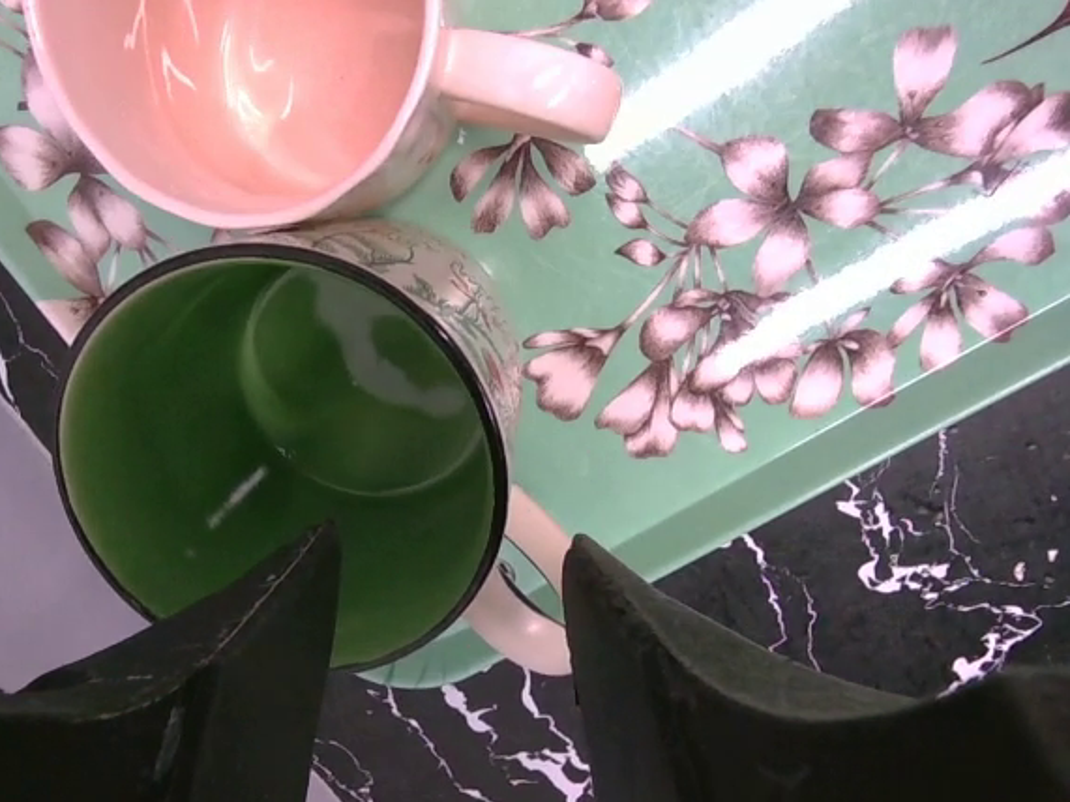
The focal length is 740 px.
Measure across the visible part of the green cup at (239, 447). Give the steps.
Actual span ≈ 9.8 cm
Edges: (57, 447), (508, 447)
Apparent span = 508 - 57 = 451 px
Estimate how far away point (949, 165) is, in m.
0.22
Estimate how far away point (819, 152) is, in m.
0.22
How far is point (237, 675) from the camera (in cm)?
8.5
